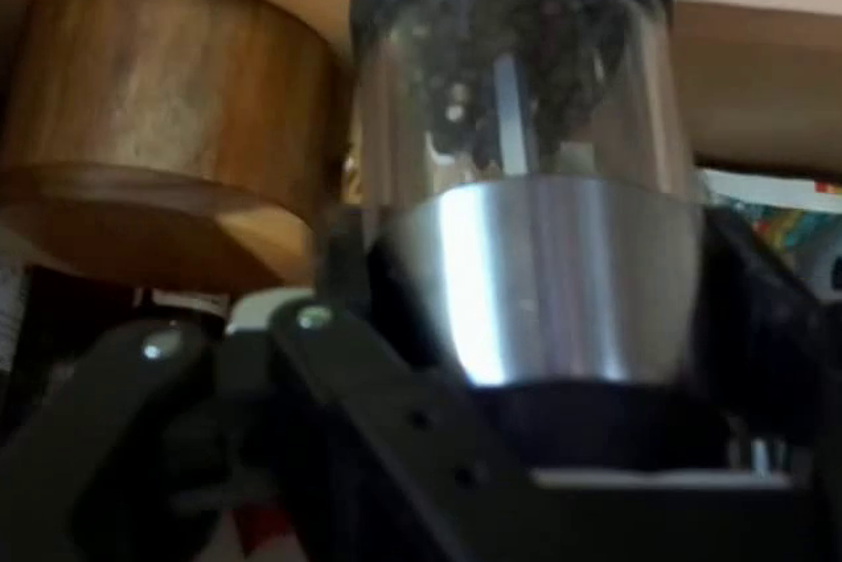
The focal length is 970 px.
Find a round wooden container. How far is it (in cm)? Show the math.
Pixel: (164, 177)
Edges: (9, 111), (334, 162)
Apparent size = sqrt((334 - 9)^2 + (162 - 111)^2) = 329 px
Physical size ≈ 8.7 cm
Depth = focal length * physical size / apparent size = 970 * 8.7 / 329 = 25.7 cm
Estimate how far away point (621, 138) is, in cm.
13.8
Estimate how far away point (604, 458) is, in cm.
11.3
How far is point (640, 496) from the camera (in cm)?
9.5
